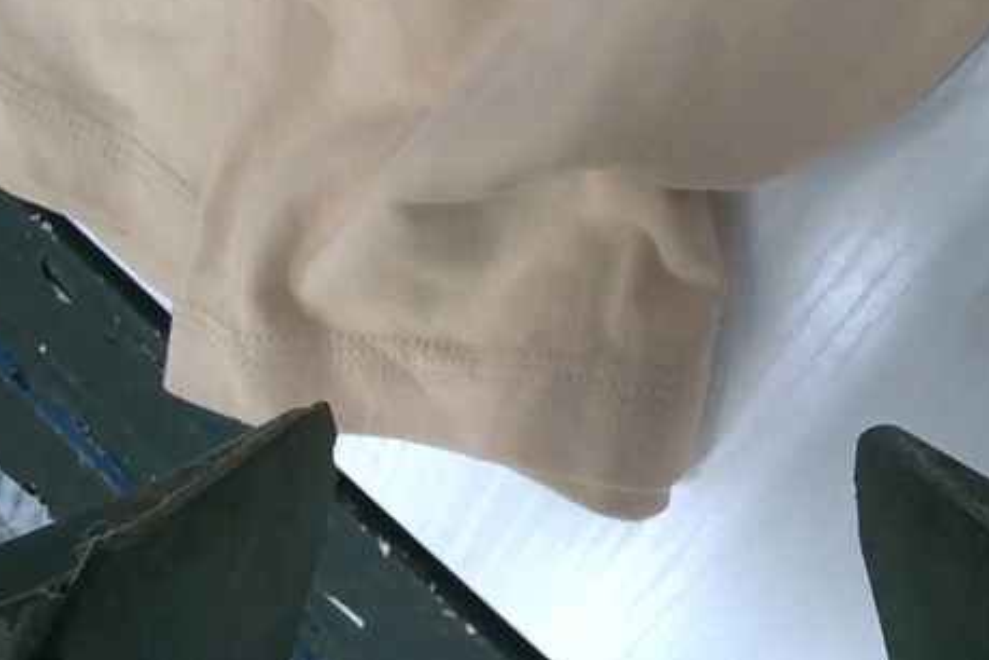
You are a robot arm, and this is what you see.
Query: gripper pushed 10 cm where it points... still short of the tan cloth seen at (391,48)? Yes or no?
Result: No.
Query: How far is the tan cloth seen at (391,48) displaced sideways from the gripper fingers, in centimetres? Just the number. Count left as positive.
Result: 4.2
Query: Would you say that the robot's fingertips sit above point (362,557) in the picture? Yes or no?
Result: Yes.
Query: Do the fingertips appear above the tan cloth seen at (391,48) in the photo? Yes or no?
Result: No.
